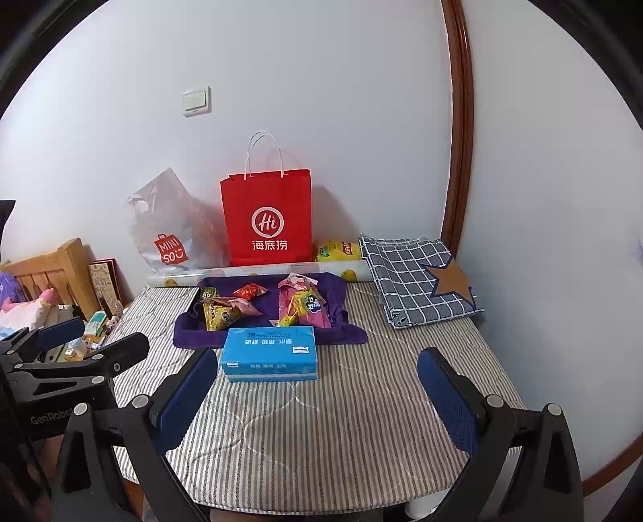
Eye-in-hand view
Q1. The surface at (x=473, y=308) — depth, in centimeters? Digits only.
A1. 51.9

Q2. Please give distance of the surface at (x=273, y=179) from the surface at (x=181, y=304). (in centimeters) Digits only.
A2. 39.3

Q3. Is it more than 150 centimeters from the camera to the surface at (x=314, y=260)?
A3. No.

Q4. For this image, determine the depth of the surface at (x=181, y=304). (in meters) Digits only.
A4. 0.569

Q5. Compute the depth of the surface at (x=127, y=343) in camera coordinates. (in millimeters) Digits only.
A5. 113

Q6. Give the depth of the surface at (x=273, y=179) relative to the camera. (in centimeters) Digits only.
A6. 55.4

